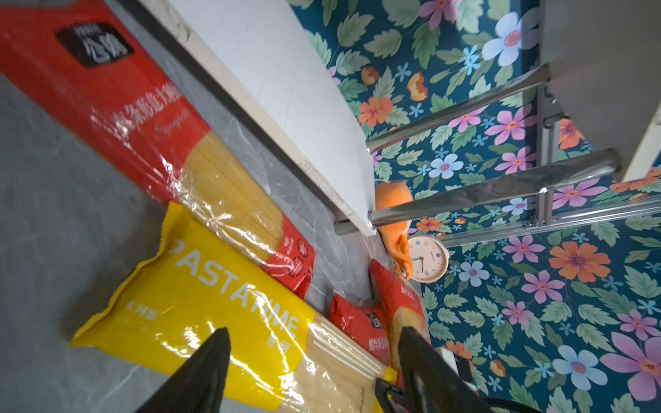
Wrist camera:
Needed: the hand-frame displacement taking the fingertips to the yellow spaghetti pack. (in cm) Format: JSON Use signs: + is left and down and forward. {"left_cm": 1, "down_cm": 12, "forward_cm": 6}
